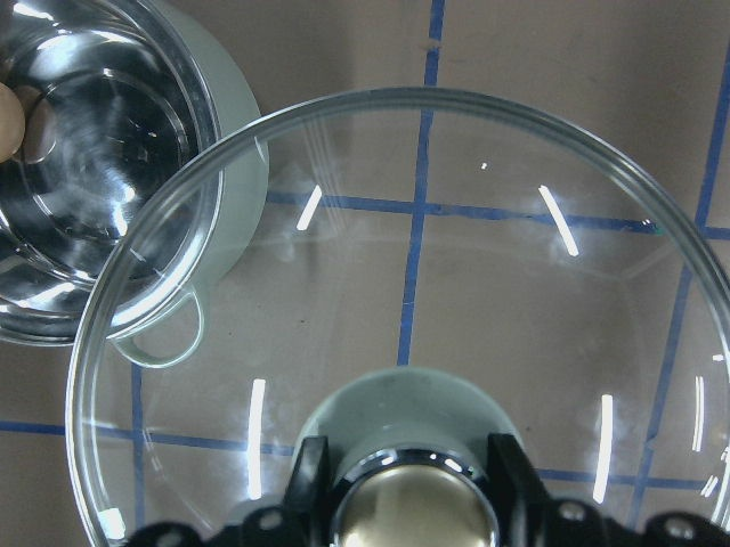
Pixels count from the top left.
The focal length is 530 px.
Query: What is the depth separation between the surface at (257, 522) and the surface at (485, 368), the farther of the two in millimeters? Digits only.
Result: 364
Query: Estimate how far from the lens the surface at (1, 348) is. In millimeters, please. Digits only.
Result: 485
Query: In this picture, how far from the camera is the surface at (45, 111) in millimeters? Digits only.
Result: 397
